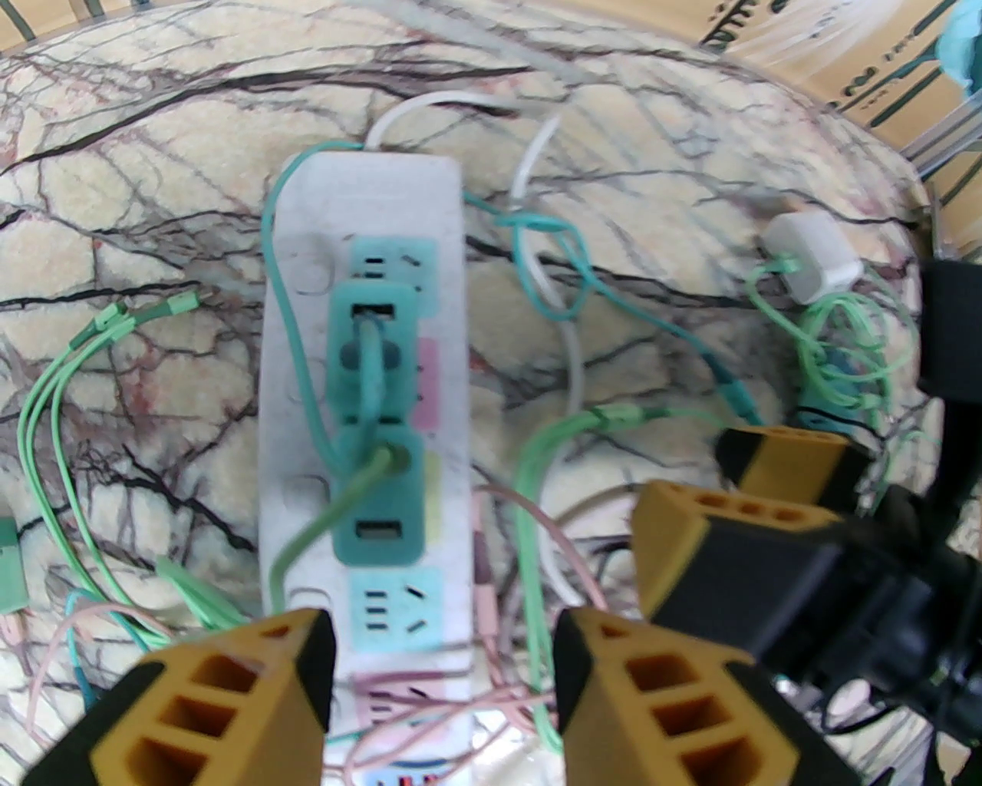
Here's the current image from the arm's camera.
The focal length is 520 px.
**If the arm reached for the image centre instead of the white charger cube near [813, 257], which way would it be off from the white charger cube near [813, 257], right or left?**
left

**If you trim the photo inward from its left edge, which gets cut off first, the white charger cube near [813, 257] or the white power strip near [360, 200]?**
the white power strip

